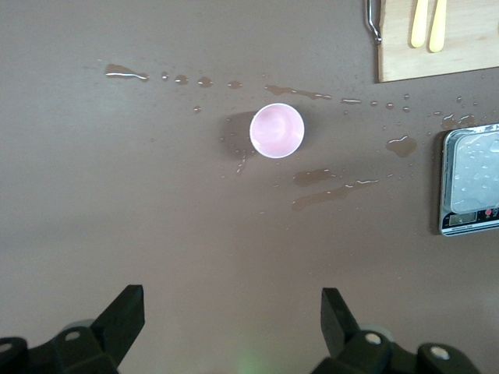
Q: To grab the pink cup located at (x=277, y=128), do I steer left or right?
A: right
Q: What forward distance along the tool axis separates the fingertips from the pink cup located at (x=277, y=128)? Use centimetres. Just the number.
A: 33.7
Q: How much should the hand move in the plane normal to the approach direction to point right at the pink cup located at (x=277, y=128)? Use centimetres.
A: 5.2 to the right, then 13.4 up
